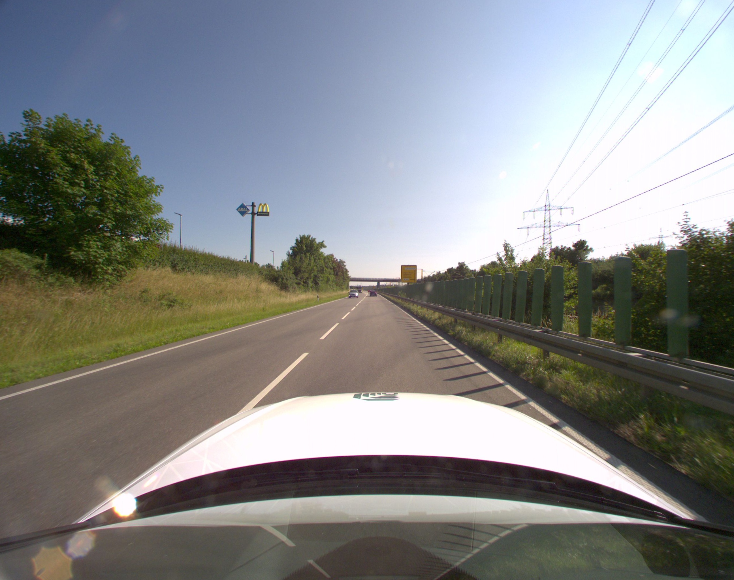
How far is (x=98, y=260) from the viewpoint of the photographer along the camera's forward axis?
1079 cm

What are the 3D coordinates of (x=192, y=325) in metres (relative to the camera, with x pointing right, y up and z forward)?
(-7.13, -1.47, 10.91)

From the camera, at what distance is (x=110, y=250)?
1110 centimetres

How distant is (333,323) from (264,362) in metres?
6.79

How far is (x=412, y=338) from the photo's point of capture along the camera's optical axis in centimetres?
855

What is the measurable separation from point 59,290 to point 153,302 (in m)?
3.25

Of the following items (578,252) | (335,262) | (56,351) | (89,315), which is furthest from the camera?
(335,262)

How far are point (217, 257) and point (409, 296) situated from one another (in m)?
18.5

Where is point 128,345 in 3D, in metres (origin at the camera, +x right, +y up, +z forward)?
(-6.45, -1.48, 7.28)

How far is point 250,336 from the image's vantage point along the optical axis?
9.20m

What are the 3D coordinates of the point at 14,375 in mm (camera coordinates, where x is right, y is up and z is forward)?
(-6414, -1534, 4927)

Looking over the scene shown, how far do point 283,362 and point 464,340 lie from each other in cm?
513

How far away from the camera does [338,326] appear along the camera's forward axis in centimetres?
1135

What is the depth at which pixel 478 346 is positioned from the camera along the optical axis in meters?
6.95

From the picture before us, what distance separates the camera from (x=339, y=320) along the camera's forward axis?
13.9 metres

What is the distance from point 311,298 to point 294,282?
9.67ft

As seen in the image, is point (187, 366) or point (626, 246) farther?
point (626, 246)

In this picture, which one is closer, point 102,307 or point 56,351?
point 56,351

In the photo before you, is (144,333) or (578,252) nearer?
(144,333)

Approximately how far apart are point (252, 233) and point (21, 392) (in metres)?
68.2

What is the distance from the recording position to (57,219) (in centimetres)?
1042

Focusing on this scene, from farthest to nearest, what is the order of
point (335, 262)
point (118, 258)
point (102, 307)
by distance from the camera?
point (335, 262)
point (118, 258)
point (102, 307)

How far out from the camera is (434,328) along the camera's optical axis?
10.8m
